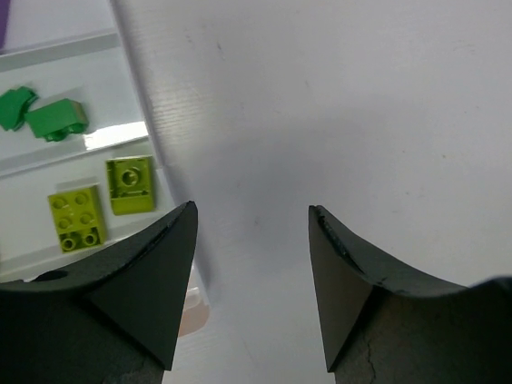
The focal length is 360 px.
Left or right: which way must the jaws travel to line up with the dark green lego at (62,118)?
Left, as far as I can tell.
What's the z-distance of the dark green lego at (62,118) from the camera?
The dark green lego at (62,118) sits about 0.259 metres away.
